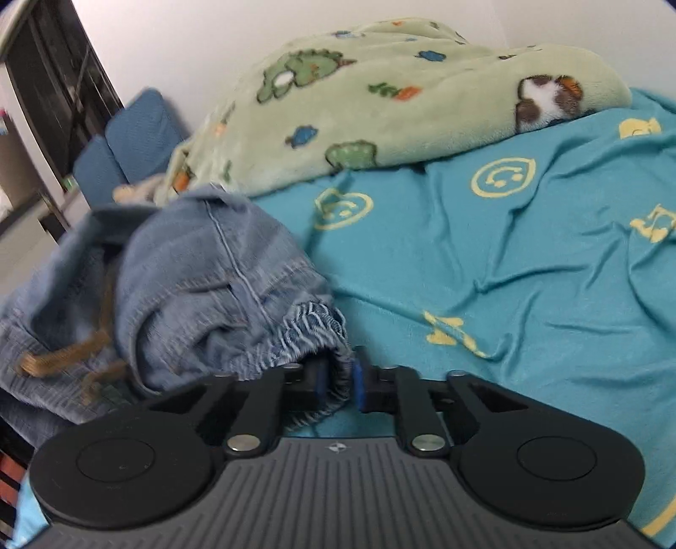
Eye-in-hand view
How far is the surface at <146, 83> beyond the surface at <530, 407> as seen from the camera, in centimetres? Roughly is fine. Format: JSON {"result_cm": 84}
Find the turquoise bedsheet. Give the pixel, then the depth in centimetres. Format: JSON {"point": [506, 275], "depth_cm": 17}
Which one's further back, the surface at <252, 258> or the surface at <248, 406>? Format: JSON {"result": "surface at <252, 258>"}
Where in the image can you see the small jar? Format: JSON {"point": null}
